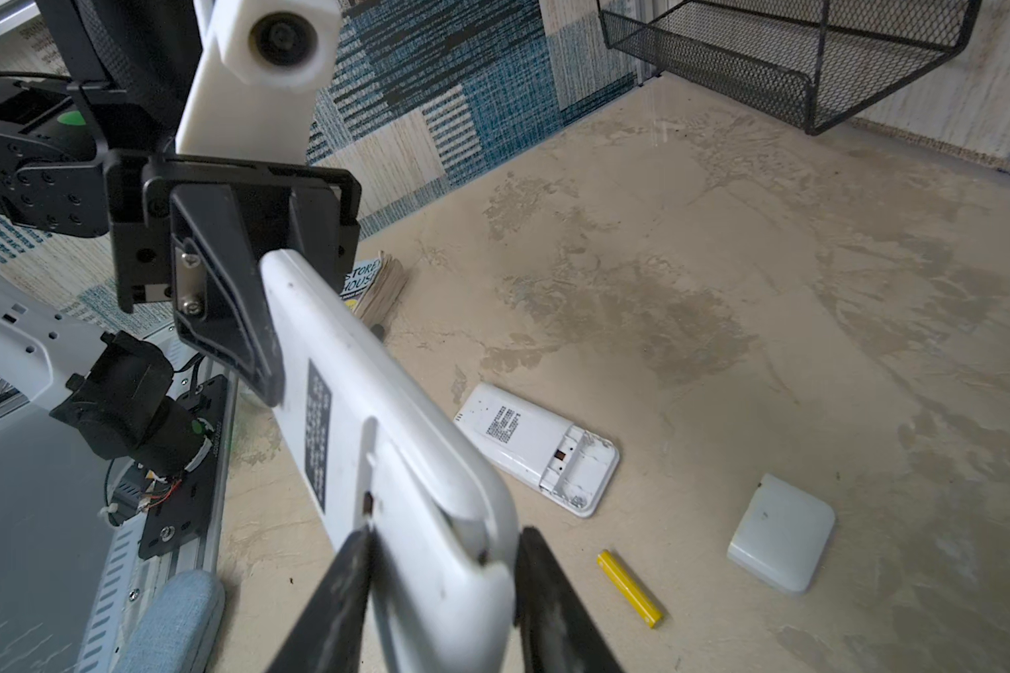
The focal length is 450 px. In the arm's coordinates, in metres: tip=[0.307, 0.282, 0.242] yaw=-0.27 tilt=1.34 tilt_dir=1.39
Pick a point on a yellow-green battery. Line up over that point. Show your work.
Yellow-green battery: pixel (608, 563)
Where the gripper would land: (439, 561)
Offset right in the image ≈ 0.030 m
Offset up in the image ≈ 0.071 m
Image right, in the arm's axes = (cos(yaw), sin(yaw)) = (cos(-0.27), sin(-0.27)) = (0.964, -0.267)
Image up, in the arm's axes = (-sin(yaw), cos(yaw)) = (0.267, 0.964)
Move = offset right × image right + offset up × image up = 0.030 × (0.964, -0.267) + 0.071 × (0.267, 0.964) = (0.048, 0.060) m
Target = tip + move = (0.307, 0.282) + (0.048, 0.060) = (0.355, 0.342) m
Length of the move = √(0.048² + 0.060²) = 0.077 m
Lined up to begin with (within 0.02 m)? 0.077 ≥ 0.02, so no
